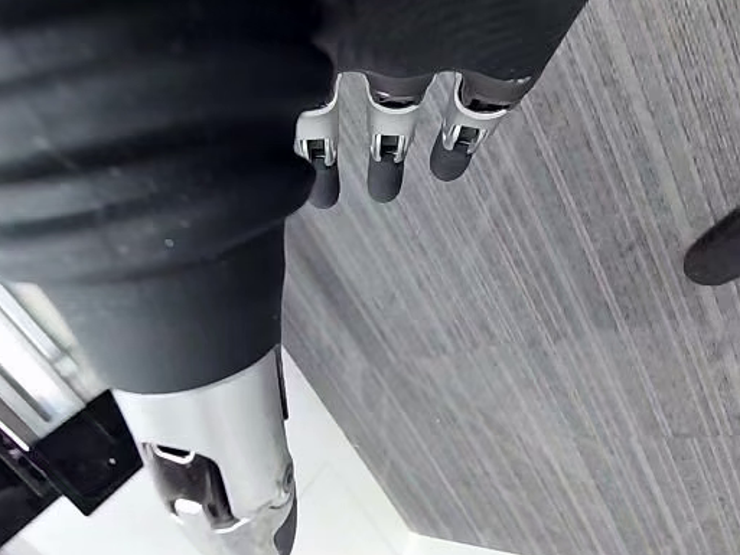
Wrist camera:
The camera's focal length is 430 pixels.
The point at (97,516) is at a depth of 0.75 m.
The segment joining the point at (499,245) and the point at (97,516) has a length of 0.88 m.
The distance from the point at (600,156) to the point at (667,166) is 0.07 m.
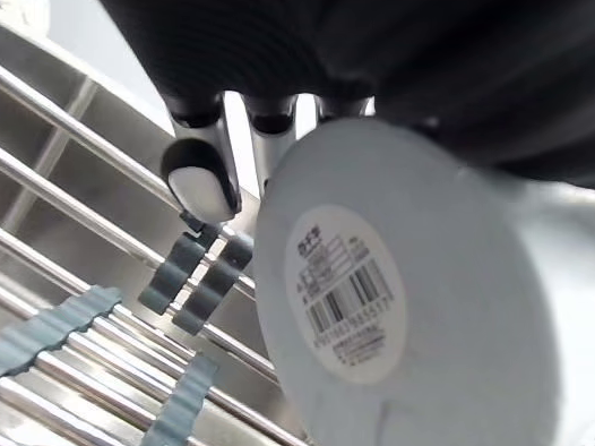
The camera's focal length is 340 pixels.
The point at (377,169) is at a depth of 0.08 m.
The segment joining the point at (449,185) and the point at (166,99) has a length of 0.08 m.
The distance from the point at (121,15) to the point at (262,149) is 0.06 m.
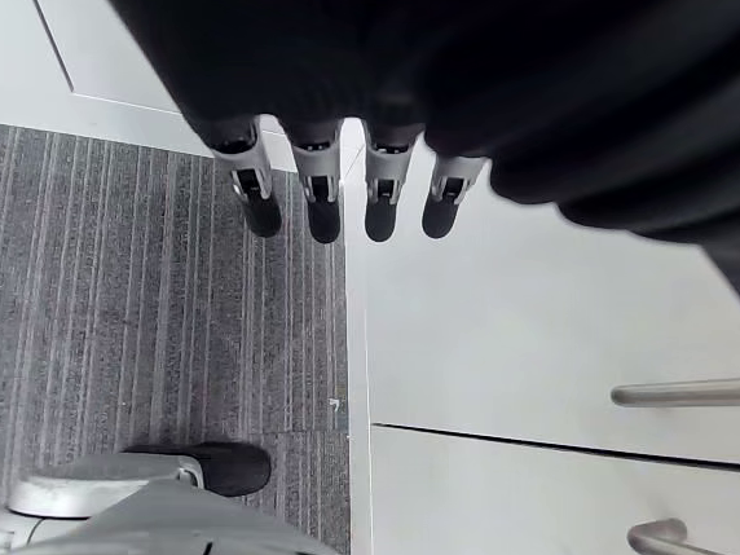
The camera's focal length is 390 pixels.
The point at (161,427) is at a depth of 0.55 m.
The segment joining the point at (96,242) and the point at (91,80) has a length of 0.21 m.
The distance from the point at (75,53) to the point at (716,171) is 0.62 m.
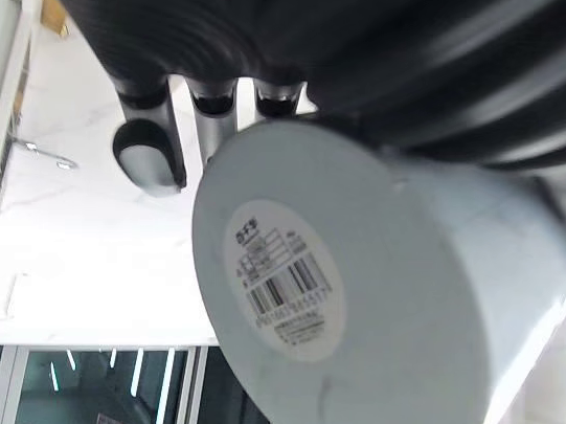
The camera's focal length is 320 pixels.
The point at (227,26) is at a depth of 0.07 m.
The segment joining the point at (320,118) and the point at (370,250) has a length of 0.03 m.
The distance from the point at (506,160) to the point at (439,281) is 0.03 m.
